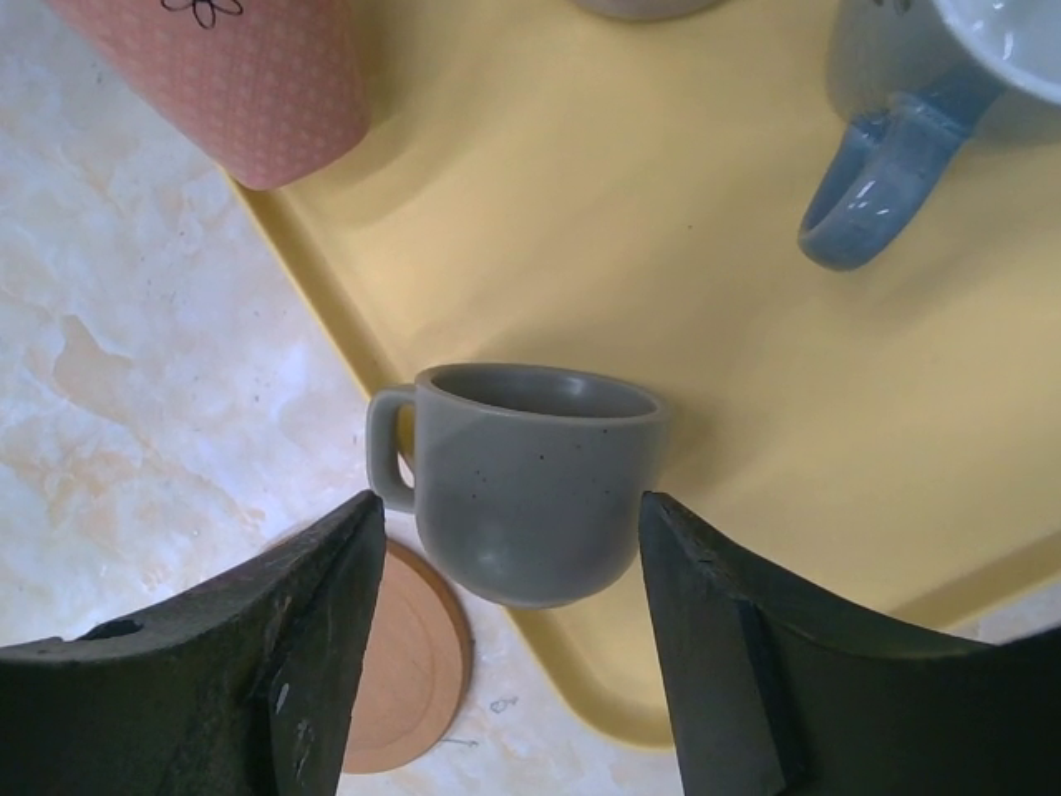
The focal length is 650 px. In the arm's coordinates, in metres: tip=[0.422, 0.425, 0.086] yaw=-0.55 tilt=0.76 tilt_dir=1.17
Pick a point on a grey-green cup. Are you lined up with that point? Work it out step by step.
Grey-green cup: at (536, 460)
Where the gripper would land if lowered vertically: (514, 491)
Error right in the picture ≈ 0.006 m
Error up in the picture ≈ 0.009 m
Picture right, in the arm's axes = (cos(yaw), sin(yaw)) = (cos(-0.55), sin(-0.55)) = (0.853, -0.523)
Picture up, in the arm's axes = (-sin(yaw), cos(yaw)) = (0.523, 0.853)
Move = error right × picture right + error up × picture up = 0.006 × (0.853, -0.523) + 0.009 × (0.523, 0.853) = (0.010, 0.005) m
Target = tip + move = (0.422, 0.425) + (0.010, 0.005) = (0.432, 0.430) m
Distance to move = √(0.010² + 0.005²) = 0.011 m
Lined up (within 0.02 m)? 0.011 < 0.02, so yes
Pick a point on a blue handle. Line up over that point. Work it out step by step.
Blue handle: at (892, 156)
Where the gripper would land if lowered vertically: (514, 491)
Error right in the picture ≈ 0.073 m
Error up in the picture ≈ 0.071 m
Picture right, in the arm's axes = (cos(yaw), sin(yaw)) = (cos(-0.55), sin(-0.55)) = (0.853, -0.523)
Picture up, in the arm's axes = (-sin(yaw), cos(yaw)) = (0.523, 0.853)
Move = error right × picture right + error up × picture up = 0.073 × (0.853, -0.523) + 0.071 × (0.523, 0.853) = (0.099, 0.022) m
Target = tip + move = (0.422, 0.425) + (0.099, 0.022) = (0.521, 0.447) m
Distance to move = √(0.099² + 0.022²) = 0.101 m
Lined up already (within 0.02 m)? 0.101 ≥ 0.02, so no
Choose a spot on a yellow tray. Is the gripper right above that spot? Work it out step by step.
Yellow tray: at (576, 189)
Where the gripper would land if lowered vertically: (514, 491)
Error right in the picture ≈ 0.010 m
Error up in the picture ≈ 0.079 m
Picture right, in the arm's axes = (cos(yaw), sin(yaw)) = (cos(-0.55), sin(-0.55)) = (0.853, -0.523)
Picture up, in the arm's axes = (-sin(yaw), cos(yaw)) = (0.523, 0.853)
Move = error right × picture right + error up × picture up = 0.010 × (0.853, -0.523) + 0.079 × (0.523, 0.853) = (0.050, 0.062) m
Target = tip + move = (0.422, 0.425) + (0.050, 0.062) = (0.472, 0.487) m
Distance to move = √(0.050² + 0.062²) = 0.080 m
Lined up (within 0.02 m)? 0.080 ≥ 0.02, so no
